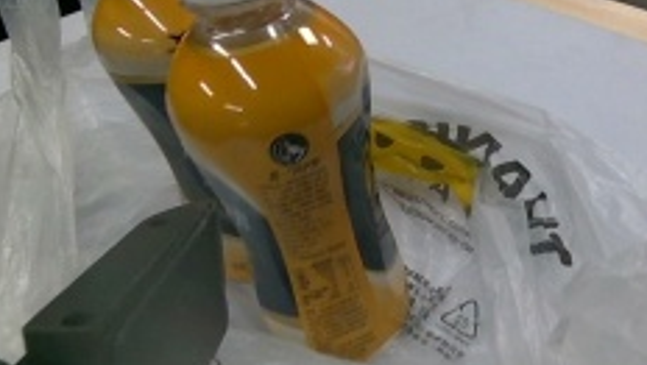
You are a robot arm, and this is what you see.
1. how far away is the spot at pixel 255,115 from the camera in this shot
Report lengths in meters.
~0.161 m
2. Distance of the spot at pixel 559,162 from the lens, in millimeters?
~285 mm
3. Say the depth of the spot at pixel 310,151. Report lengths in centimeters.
~16.9 cm
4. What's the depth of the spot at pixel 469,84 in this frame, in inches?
~14.3 in
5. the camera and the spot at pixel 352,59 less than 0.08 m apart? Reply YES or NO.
NO
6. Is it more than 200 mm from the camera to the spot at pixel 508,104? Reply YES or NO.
YES
